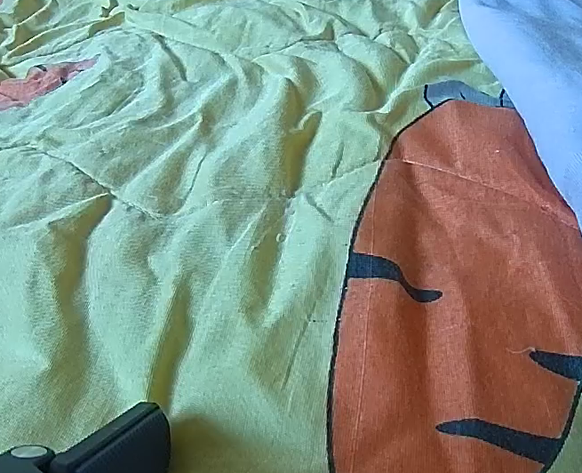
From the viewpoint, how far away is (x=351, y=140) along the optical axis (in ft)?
0.82

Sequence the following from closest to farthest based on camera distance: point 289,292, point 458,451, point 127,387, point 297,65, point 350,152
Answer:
point 458,451 < point 127,387 < point 289,292 < point 350,152 < point 297,65

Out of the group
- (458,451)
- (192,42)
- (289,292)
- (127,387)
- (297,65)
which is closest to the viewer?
(458,451)

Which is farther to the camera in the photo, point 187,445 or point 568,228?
point 568,228

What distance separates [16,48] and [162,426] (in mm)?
329

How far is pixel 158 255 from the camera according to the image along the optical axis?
204mm

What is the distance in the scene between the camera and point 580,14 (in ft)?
1.03

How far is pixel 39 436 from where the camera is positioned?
15.0cm

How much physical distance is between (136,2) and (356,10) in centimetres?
16.1

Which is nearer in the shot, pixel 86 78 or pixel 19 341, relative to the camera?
pixel 19 341

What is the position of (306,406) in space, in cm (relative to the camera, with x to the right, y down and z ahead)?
(0.3, 4.0, 15.3)

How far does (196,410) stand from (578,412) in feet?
0.30

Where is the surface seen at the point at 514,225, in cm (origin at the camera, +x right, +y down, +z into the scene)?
(7.0, -0.4, 20.1)

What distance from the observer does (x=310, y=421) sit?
0.15m

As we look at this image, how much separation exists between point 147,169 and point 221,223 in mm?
54

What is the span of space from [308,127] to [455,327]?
12.1cm

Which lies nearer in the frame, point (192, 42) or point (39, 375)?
point (39, 375)

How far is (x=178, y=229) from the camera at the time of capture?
214 millimetres

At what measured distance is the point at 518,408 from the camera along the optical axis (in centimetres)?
14.8

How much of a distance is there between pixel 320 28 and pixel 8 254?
0.22m

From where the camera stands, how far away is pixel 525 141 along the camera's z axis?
241 mm

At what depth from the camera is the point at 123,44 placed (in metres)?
0.37

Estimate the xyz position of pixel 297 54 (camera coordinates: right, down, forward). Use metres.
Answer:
(0.002, -0.093, 0.332)
